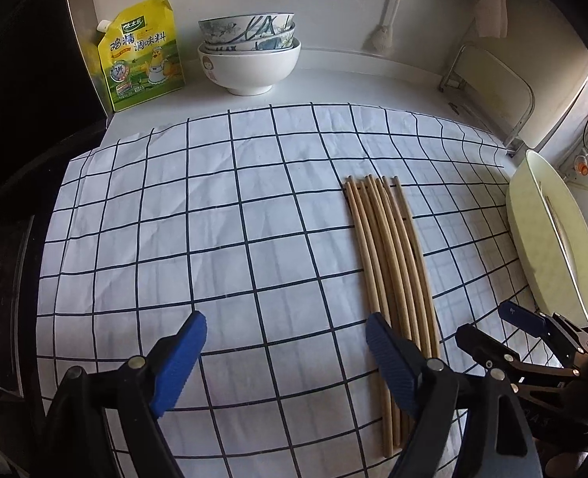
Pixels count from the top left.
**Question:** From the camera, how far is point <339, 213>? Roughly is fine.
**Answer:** ~21 cm

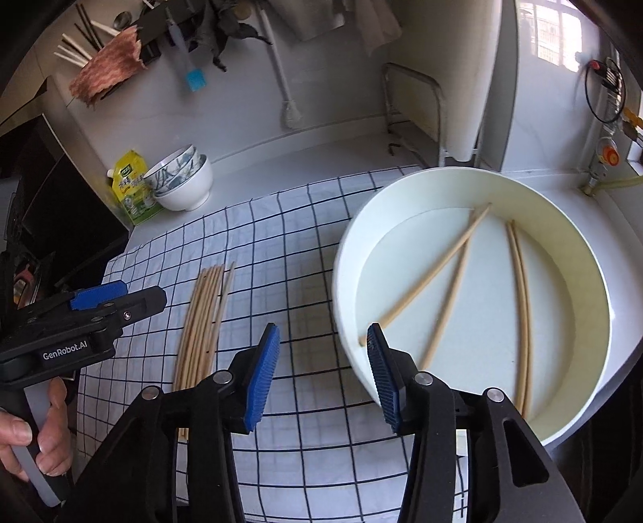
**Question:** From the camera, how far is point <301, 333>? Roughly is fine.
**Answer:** ~26 cm

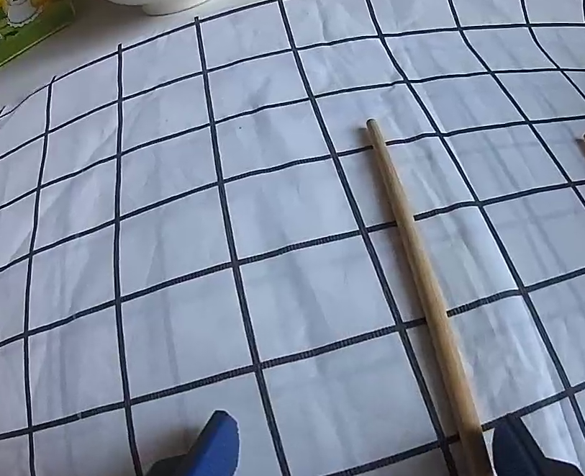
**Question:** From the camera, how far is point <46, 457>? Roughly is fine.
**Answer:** ~13 cm

